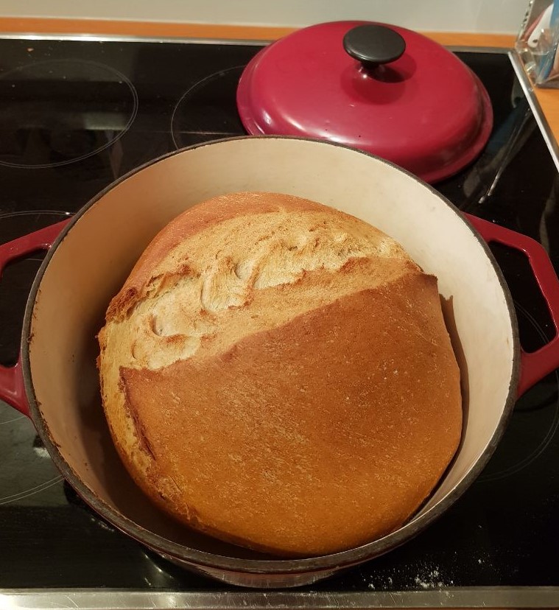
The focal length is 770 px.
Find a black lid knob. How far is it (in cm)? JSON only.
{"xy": [373, 44], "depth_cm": 66.6}
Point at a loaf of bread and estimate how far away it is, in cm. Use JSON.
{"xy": [280, 376], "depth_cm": 50.5}
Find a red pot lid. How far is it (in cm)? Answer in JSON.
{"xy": [370, 94], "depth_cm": 68.7}
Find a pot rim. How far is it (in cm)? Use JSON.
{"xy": [261, 563], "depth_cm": 45.3}
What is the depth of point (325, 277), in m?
0.544
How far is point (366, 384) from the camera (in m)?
0.511
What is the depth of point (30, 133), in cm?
74.9
